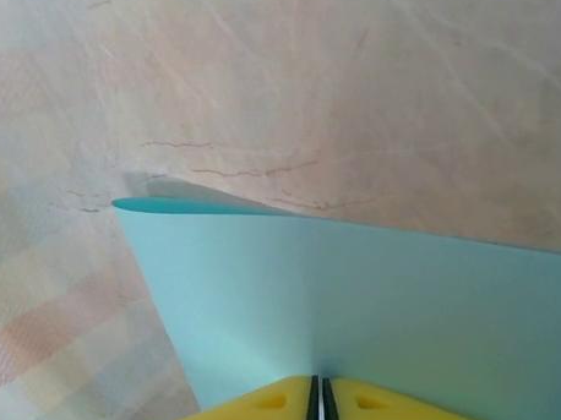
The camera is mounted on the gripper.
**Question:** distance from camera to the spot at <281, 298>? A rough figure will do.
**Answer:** Roughly 9 cm.

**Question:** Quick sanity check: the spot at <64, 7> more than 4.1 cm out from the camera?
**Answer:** Yes.

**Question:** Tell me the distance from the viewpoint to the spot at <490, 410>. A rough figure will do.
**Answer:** Roughly 7 cm.

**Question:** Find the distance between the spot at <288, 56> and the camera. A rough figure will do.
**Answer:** Roughly 6 cm.

